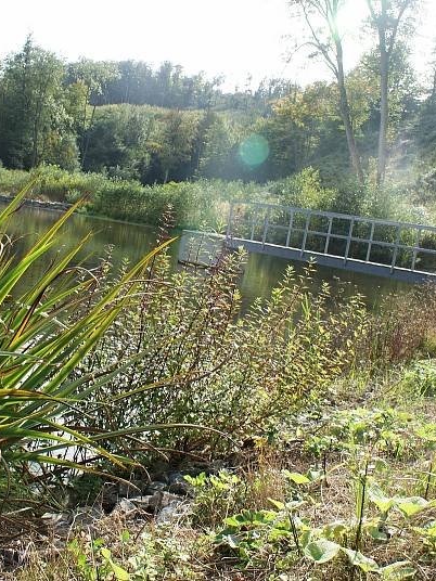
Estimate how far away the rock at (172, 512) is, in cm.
252.0
